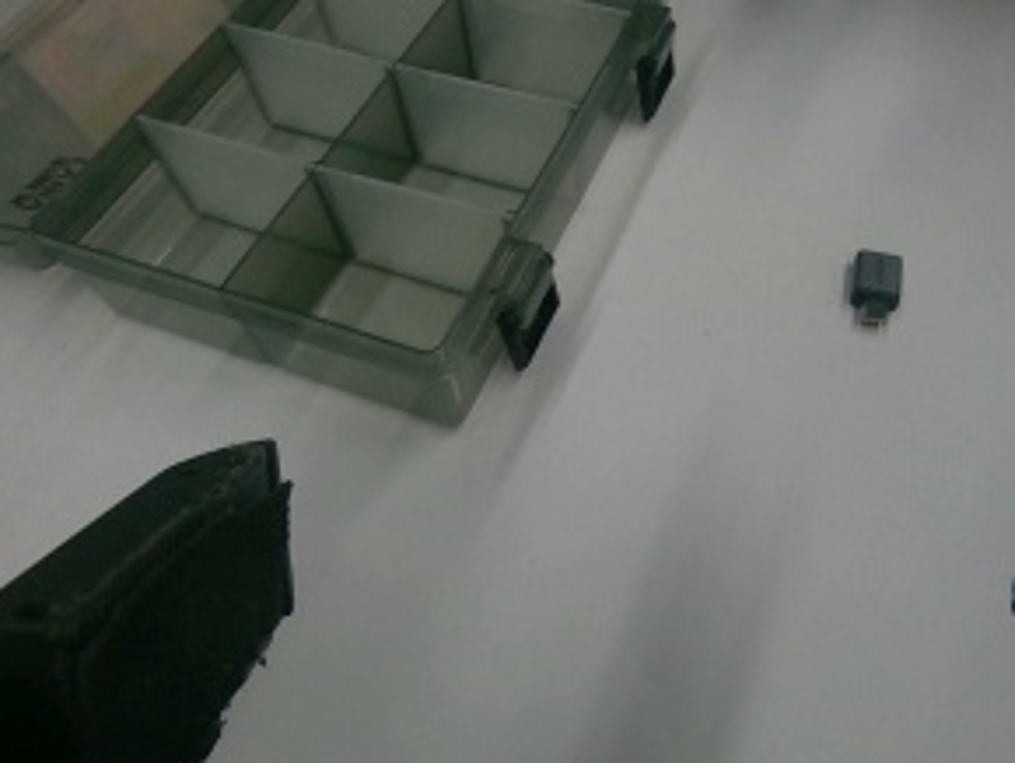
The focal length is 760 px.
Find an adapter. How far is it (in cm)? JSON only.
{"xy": [876, 285], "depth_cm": 23.8}
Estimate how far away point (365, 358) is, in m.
0.20
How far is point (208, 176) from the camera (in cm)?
24.4
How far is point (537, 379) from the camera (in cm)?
23.5
